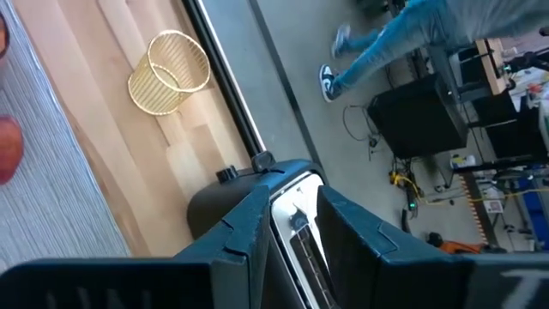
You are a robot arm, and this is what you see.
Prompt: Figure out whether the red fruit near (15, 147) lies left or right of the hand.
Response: left

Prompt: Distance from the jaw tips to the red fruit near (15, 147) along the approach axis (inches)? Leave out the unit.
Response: 6.4

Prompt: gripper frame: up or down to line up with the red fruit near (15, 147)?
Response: down

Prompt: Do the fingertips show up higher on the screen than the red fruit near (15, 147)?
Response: no

